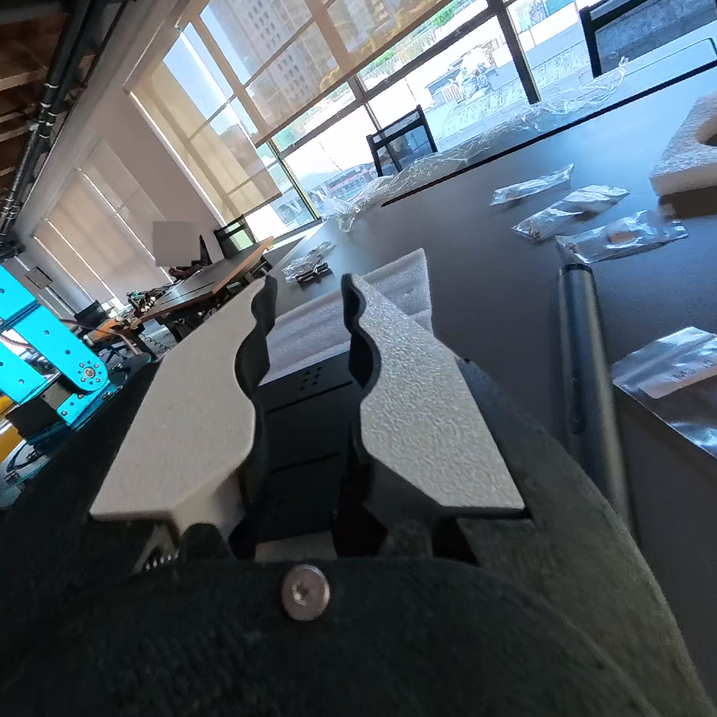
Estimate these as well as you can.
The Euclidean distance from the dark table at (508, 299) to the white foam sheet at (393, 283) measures 11.9 cm.
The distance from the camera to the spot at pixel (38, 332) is 22.4 cm.
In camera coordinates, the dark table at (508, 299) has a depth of 25.5 cm.
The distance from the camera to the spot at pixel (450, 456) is 7.6 cm.
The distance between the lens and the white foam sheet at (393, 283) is 35.2 cm.
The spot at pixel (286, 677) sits 4.7 cm from the camera.
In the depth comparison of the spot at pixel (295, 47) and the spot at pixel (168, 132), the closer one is the spot at pixel (295, 47).
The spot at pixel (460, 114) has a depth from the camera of 328.3 cm.
